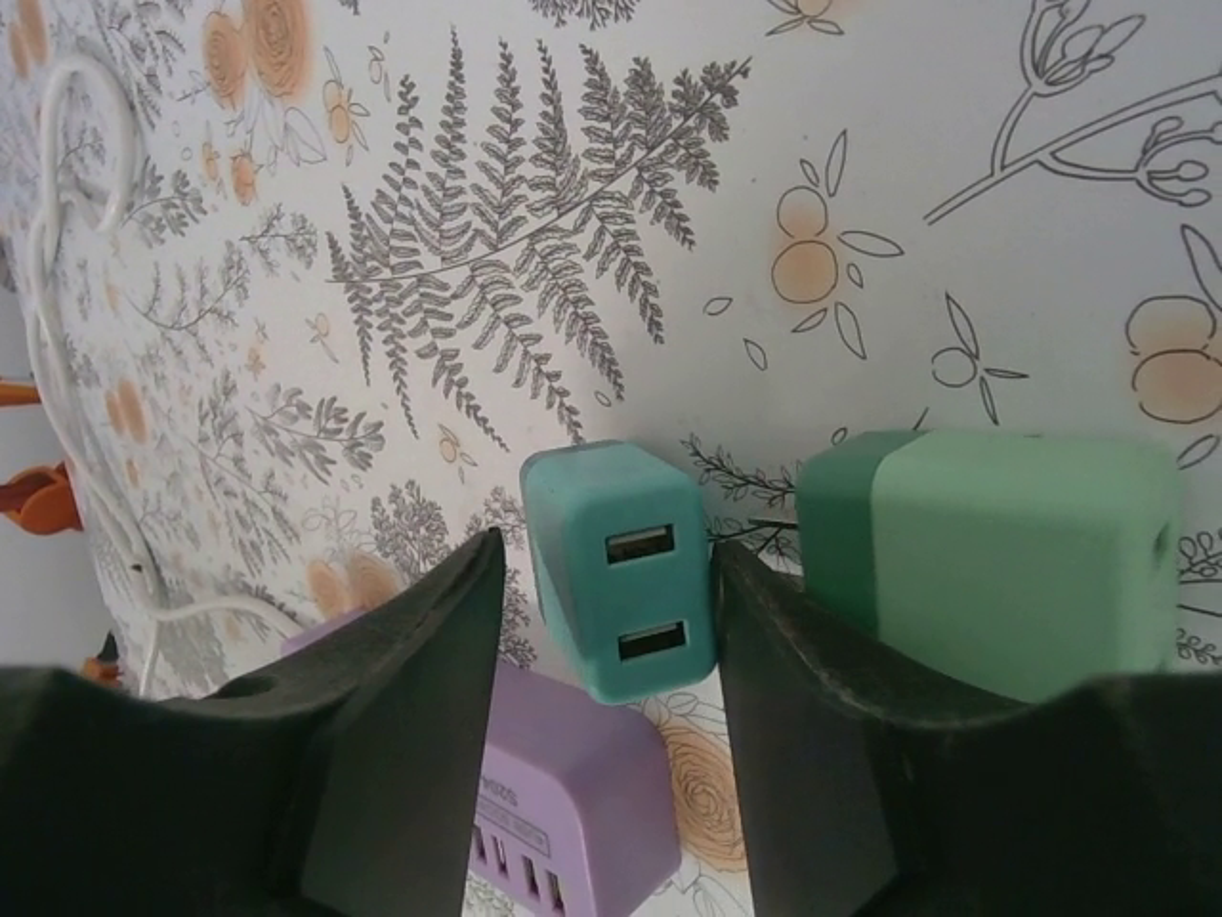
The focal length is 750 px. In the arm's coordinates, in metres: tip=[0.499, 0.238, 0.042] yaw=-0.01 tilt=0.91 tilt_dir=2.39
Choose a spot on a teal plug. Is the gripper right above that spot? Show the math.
Teal plug: at (621, 593)
Where the gripper would land: (606, 552)
Offset right in the picture ≈ 0.012 m
Offset up in the picture ≈ -0.002 m
Picture right, in the arm's axes = (cos(yaw), sin(yaw)) = (cos(-0.01), sin(-0.01)) = (1.000, -0.010)
Picture up, in the arm's axes = (-sin(yaw), cos(yaw)) = (0.010, 1.000)
Move = offset right · picture right + offset up · picture up = 0.012 · (1.000, -0.010) + (-0.002) · (0.010, 1.000) = (0.012, -0.002) m
Target = tip + move = (0.499, 0.238) + (0.012, -0.002) = (0.511, 0.236) m
Length of the move = √(0.012² + (-0.002)²) = 0.012 m
Lined up (within 0.02 m)? 0.012 < 0.02, so yes
